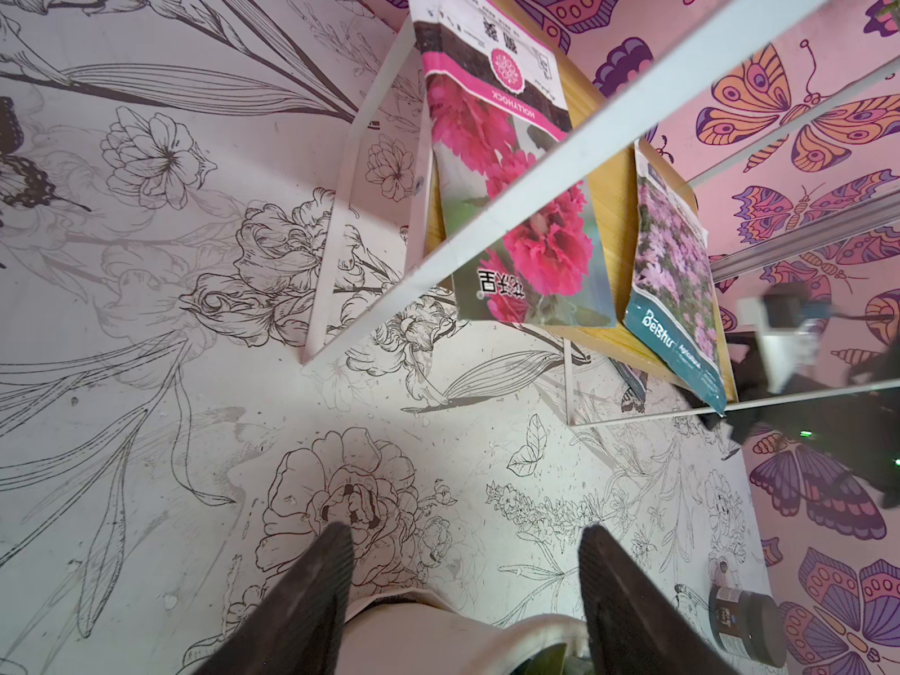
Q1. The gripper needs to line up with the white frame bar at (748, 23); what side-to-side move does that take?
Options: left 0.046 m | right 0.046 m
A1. right 0.046 m

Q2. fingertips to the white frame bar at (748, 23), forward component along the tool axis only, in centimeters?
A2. 1.5 cm

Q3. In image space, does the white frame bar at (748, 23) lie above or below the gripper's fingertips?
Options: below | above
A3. above

